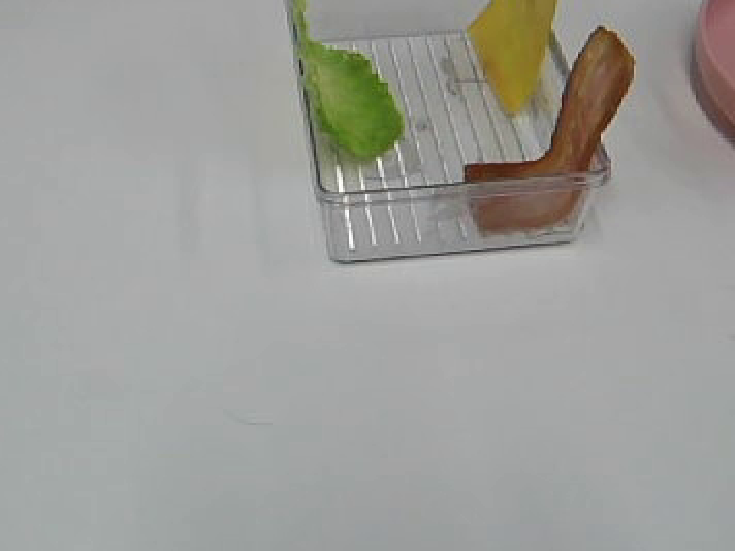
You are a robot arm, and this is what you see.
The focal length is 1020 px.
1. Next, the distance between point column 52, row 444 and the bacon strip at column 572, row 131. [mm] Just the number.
269
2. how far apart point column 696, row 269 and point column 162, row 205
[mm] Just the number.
259
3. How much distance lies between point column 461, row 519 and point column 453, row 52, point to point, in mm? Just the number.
297
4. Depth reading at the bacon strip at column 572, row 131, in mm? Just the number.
476
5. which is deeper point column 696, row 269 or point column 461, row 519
point column 696, row 269
